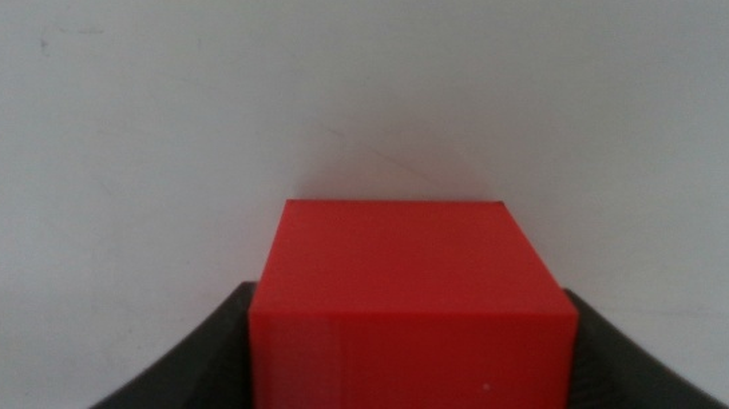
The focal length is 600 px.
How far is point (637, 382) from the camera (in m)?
0.08
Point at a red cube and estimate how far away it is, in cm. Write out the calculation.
Position in the image: (413, 313)
Endpoints: (252, 304), (571, 304)
Size in pixels = 571 − 252 = 319 px
Actual size ≈ 5.3 cm
Depth = focal length × actual size ÷ size in pixels = 600 × 5.3 ÷ 319 = 10.0 cm
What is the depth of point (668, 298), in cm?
15.1
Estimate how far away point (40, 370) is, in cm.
15.0
